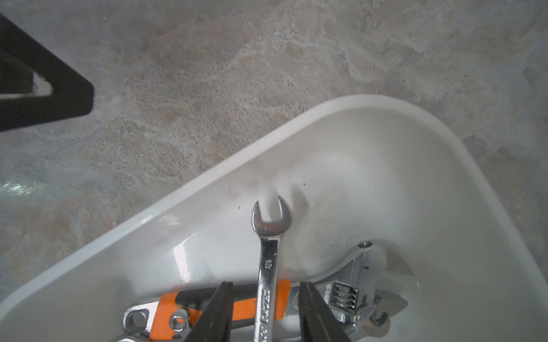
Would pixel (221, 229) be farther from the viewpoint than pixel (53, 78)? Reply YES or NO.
YES
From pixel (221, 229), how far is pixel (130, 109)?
12.8 cm
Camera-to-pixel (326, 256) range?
14.1 cm
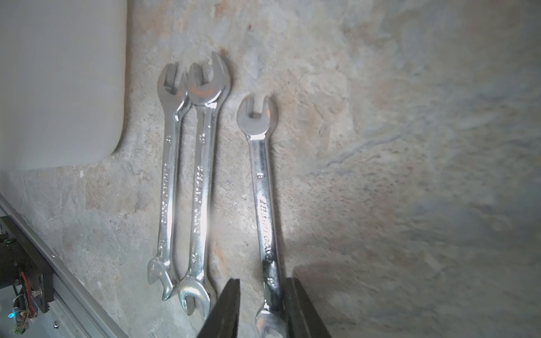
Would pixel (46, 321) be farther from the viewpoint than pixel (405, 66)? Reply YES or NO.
YES
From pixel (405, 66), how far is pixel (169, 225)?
14.9 cm
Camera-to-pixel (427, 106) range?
6.5 cm
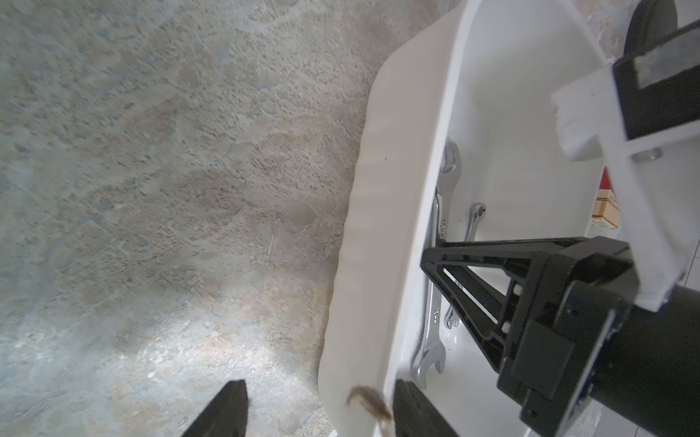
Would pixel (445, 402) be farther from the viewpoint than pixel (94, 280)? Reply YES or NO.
YES
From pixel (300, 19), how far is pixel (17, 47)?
10.5 cm
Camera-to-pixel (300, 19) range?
13.4 cm
